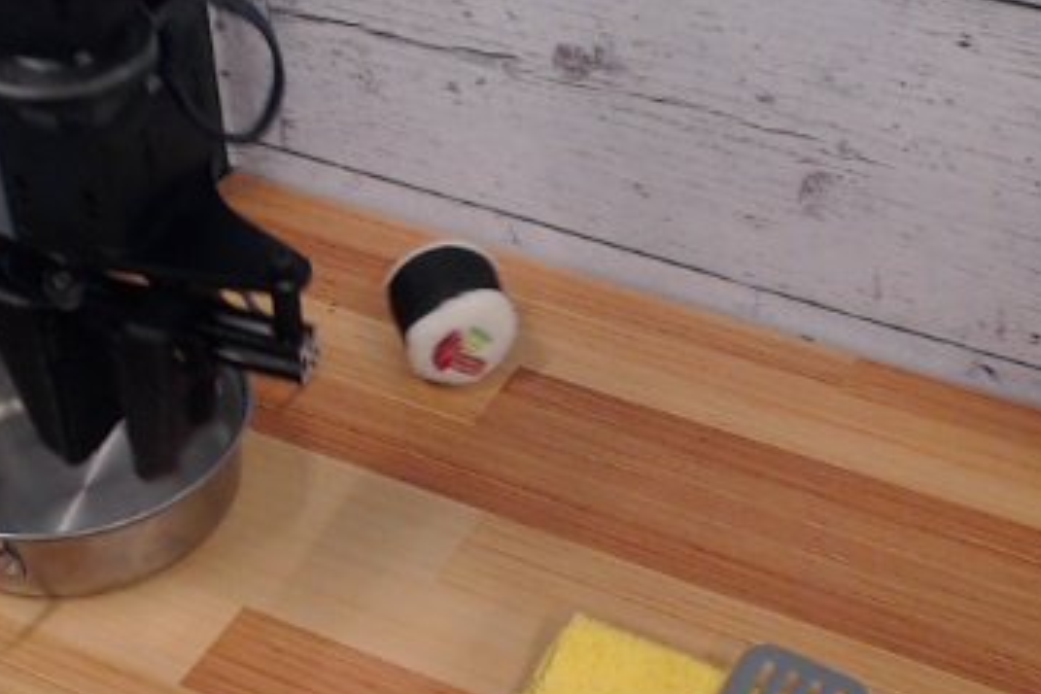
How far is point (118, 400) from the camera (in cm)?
44.3
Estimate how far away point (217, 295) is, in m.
0.389
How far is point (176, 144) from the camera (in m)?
0.382
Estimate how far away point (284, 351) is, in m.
0.387
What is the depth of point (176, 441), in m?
0.407
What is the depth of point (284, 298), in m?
0.379
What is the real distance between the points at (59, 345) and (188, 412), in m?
0.038
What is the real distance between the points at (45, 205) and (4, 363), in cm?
4.9
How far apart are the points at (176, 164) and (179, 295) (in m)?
0.028
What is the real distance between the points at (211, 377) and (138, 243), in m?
0.035
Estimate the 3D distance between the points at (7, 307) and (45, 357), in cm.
1.6
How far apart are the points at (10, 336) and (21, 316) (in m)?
0.008
